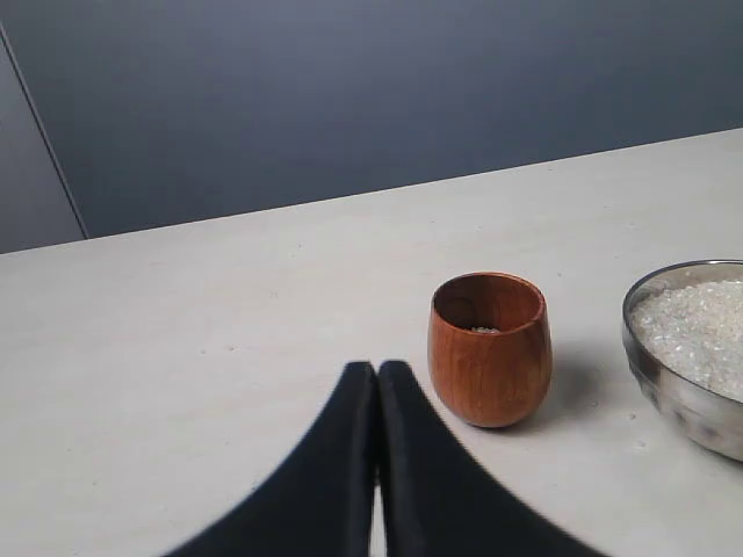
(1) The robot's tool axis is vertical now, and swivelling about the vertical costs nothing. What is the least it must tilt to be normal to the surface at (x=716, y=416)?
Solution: 81°
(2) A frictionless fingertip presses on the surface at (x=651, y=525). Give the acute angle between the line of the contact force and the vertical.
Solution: 0°
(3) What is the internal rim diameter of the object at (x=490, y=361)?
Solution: 66 millimeters
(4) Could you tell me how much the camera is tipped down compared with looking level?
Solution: 31°
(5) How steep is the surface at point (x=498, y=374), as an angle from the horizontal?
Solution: 86°
